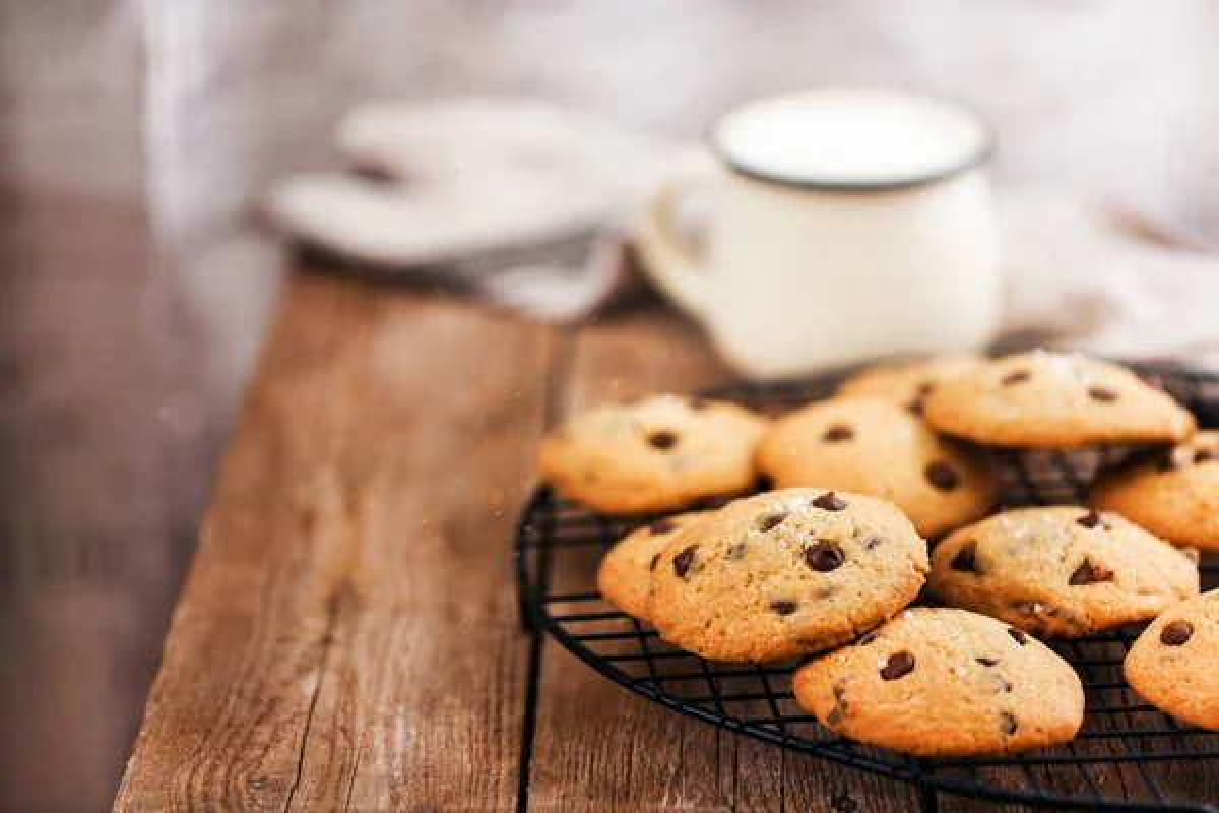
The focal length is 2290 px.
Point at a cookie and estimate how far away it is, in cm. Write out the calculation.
Location: (945, 688)
Endpoints: (793, 679), (1081, 694)
Span in the image = √((1081 - 793)² + (694 - 679)²) = 288 px
Actual span ≈ 6.5 cm
Depth = focal length · actual span / span in the image = 2290 · 6.5 / 288 = 51.7 cm
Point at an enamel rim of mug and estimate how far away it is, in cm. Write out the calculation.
Location: (868, 183)
Endpoints: (710, 147), (996, 147)
Span in the image = 996 - 710 = 286 px
Actual span ≈ 8.5 cm
Depth = focal length · actual span / span in the image = 2290 · 8.5 / 286 = 68.1 cm
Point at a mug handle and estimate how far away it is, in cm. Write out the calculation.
Location: (671, 238)
Endpoints: (673, 299), (681, 153)
Span in the image = √((681 - 673)² + (299 - 153)²) = 146 px
Actual span ≈ 4.8 cm
Depth = focal length · actual span / span in the image = 2290 · 4.8 / 146 = 75.3 cm
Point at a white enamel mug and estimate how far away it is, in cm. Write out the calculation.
Location: (833, 232)
Endpoints: (638, 248), (992, 216)
Span in the image = √((992 - 638)² + (248 - 216)²) = 355 px
Actual span ≈ 10.6 cm
Depth = focal length · actual span / span in the image = 2290 · 10.6 / 355 = 68.4 cm
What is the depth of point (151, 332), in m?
0.88
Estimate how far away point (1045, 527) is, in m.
0.56
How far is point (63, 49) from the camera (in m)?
0.82
